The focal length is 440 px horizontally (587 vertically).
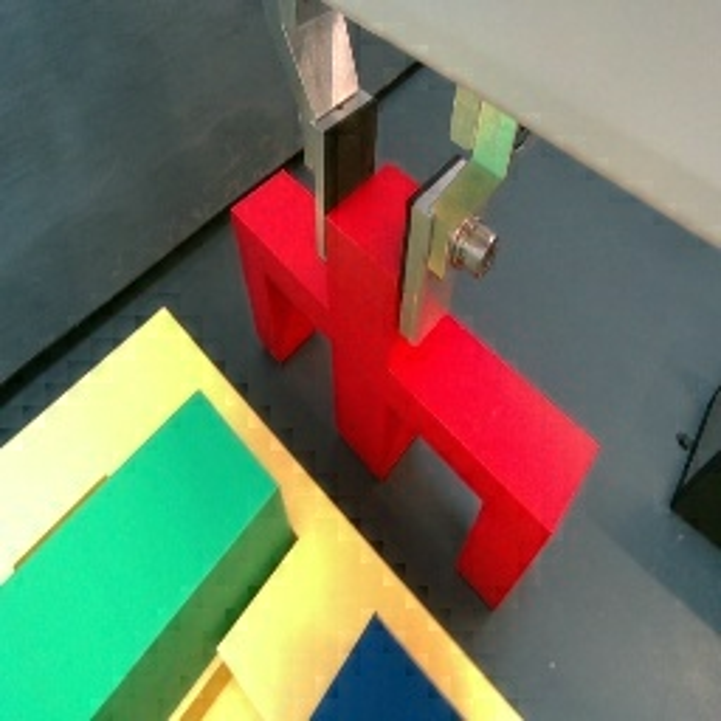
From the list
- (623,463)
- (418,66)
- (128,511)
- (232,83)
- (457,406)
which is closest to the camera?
(128,511)

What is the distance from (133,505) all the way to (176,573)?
0.065ft

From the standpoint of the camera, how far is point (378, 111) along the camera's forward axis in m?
0.359

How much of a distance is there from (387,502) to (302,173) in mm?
199

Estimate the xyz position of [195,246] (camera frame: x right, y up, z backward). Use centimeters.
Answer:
(-10.1, 5.7, -28.5)

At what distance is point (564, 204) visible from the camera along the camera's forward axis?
0.983 ft

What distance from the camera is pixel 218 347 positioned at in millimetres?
245

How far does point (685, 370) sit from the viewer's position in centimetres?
23.5

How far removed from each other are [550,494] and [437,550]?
0.222 feet

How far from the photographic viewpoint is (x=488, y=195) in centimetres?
11.7

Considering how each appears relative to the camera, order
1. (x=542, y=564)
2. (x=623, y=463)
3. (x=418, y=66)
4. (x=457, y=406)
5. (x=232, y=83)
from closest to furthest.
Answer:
(x=457, y=406) → (x=542, y=564) → (x=623, y=463) → (x=232, y=83) → (x=418, y=66)

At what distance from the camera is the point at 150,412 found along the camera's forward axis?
163 millimetres

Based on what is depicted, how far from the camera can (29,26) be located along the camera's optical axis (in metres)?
0.230

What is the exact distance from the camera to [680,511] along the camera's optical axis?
0.195 metres

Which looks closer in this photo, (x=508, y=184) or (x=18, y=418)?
(x=18, y=418)

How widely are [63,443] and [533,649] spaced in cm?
18.7

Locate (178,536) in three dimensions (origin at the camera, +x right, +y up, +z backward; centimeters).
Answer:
(-4.5, -3.4, -11.3)

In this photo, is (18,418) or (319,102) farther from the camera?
(18,418)

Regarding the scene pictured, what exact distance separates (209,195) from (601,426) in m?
0.249

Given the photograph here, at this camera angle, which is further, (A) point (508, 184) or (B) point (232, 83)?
(A) point (508, 184)

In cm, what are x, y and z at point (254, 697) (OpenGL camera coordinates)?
(-2.6, -6.8, -11.9)

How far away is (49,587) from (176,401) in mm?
65

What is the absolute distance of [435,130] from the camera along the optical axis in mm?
344
